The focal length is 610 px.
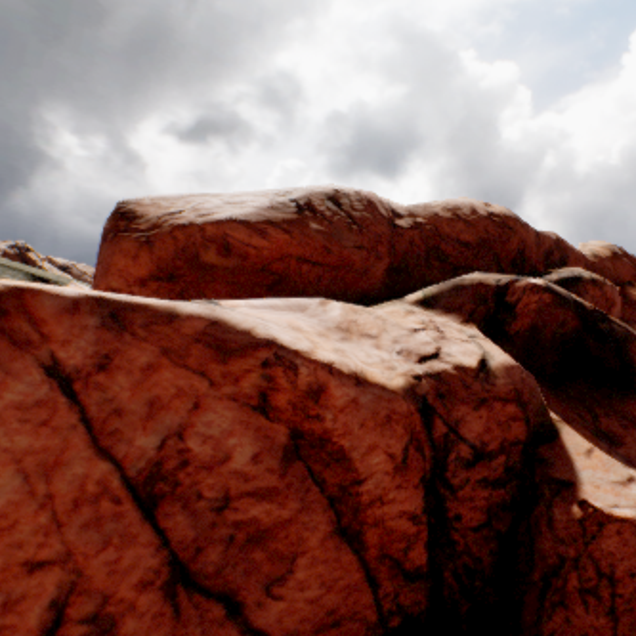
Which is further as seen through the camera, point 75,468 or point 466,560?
point 466,560

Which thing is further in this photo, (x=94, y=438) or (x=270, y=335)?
(x=270, y=335)

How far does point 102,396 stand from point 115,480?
1.64 metres

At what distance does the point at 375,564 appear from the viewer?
1469 centimetres

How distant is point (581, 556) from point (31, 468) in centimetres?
1187

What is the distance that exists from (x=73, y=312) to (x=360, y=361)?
270 inches

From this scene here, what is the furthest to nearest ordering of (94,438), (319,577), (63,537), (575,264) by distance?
(575,264) > (319,577) > (94,438) > (63,537)

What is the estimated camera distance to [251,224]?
2412 cm

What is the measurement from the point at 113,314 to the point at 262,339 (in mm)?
3148

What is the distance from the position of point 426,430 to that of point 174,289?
13308 mm

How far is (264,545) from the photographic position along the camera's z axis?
1370cm

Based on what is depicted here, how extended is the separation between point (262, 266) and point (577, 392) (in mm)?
12649

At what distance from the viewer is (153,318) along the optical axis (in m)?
14.0

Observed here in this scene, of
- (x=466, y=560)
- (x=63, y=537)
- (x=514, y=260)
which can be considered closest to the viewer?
(x=63, y=537)

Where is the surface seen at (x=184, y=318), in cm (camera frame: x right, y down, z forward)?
(-285, -1, 1433)

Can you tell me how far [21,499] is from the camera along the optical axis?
1128 cm

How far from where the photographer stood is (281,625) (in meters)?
13.6

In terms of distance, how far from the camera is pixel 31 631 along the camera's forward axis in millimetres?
11107

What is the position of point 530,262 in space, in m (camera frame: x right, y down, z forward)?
(10.37, -2.70, 28.38)

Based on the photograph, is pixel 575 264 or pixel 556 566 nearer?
pixel 556 566

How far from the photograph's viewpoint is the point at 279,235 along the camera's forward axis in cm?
2417

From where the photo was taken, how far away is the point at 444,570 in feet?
50.2

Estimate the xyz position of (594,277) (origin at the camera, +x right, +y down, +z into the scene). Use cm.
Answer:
(1262, -183, 2607)
